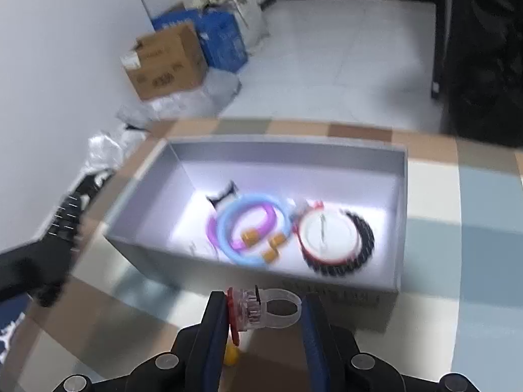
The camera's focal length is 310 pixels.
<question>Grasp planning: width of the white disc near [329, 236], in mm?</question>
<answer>41 mm</answer>
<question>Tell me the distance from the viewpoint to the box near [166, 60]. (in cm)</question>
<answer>97 cm</answer>
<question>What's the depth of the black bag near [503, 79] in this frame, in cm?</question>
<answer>29 cm</answer>
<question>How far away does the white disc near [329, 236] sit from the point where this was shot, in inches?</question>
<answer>8 in</answer>
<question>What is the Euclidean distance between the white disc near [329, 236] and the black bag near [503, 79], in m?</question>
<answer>0.34 m</answer>
